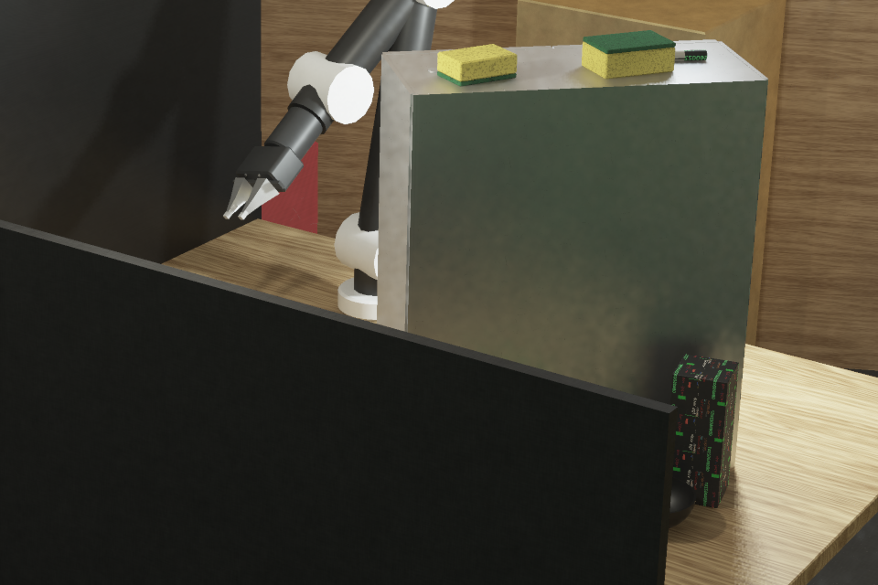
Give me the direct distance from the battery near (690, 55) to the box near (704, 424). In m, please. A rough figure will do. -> 0.5 metres
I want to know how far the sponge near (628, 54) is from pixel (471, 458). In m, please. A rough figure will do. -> 0.7 metres
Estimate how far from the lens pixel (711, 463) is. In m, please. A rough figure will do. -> 3.0 metres
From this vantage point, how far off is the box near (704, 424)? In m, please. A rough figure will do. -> 3.0 metres
